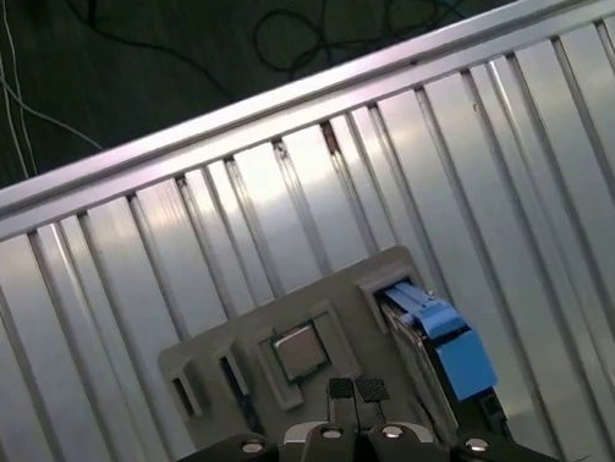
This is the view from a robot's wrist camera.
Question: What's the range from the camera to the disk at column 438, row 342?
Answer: Looks like 0.221 meters.

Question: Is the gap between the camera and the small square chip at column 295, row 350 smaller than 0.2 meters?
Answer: No.

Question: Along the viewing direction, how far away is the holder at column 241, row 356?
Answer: 0.366 meters, roughly.

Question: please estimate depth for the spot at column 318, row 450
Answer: Close to 0.105 meters.

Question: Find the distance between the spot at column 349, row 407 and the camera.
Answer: 0.143 meters.

